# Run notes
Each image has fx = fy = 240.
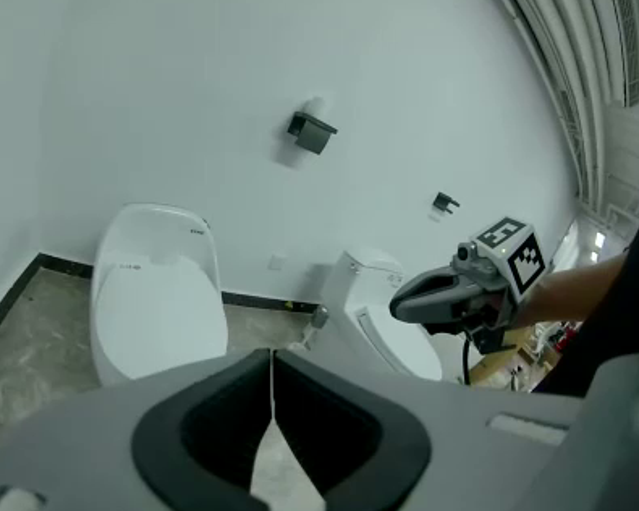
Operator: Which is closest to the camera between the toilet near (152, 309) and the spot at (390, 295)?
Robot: The toilet near (152, 309) is closest.
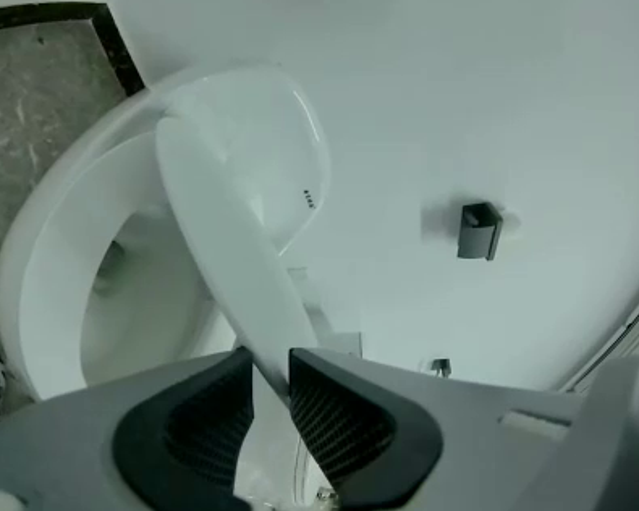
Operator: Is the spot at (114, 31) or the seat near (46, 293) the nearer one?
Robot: That would be the seat near (46, 293).
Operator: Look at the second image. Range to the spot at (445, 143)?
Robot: Estimated at 687mm.
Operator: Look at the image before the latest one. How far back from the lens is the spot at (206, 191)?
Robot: 1008mm, roughly.
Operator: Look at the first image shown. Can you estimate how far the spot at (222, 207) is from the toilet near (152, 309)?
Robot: I'd say 633mm.
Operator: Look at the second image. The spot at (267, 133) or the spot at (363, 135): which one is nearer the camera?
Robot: That's the spot at (267, 133).
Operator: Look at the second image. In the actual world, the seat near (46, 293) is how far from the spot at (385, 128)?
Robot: Straight line: 811mm.
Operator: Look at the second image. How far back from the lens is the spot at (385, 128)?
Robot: 674mm or so.
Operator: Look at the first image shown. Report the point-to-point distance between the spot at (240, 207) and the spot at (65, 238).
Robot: It comes to 905mm.
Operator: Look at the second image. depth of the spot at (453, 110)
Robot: Somewhere near 618mm.
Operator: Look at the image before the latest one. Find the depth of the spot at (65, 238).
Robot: 788mm or so.
